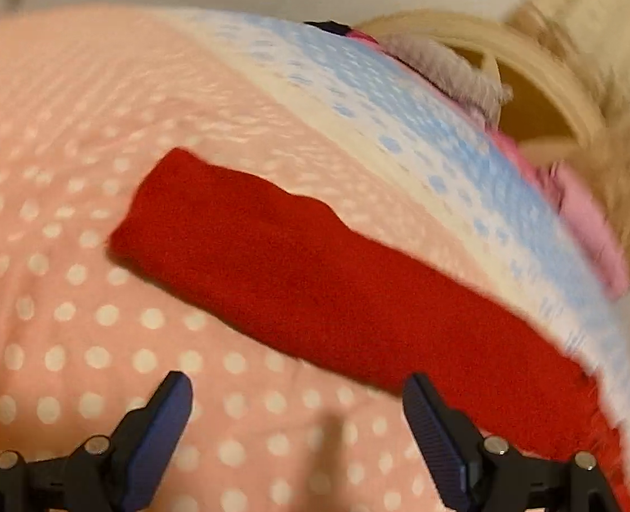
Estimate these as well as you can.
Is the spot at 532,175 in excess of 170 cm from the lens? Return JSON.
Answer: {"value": false}
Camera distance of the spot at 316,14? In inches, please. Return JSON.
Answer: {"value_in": 64.0}
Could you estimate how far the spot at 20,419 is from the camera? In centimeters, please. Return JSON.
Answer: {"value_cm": 6.4}
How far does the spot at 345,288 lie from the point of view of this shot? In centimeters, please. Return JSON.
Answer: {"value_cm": 17.1}
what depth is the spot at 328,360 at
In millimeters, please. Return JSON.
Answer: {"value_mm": 143}
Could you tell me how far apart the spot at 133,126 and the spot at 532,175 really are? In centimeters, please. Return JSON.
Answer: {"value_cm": 159.4}
